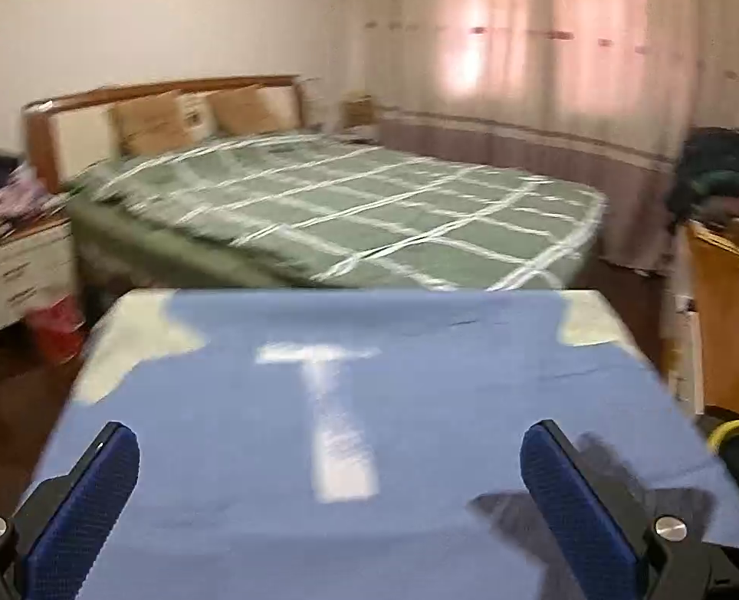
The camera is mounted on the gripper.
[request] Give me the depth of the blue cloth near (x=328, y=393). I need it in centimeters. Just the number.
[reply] 41.7
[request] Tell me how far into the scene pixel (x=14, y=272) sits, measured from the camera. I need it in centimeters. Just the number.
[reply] 152.8
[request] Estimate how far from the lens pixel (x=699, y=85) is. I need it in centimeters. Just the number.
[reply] 220.2
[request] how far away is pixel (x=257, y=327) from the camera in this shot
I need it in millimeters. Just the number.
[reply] 498
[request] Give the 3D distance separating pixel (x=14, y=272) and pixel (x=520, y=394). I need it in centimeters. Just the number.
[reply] 194.4
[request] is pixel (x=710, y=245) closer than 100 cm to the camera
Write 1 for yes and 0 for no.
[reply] 0
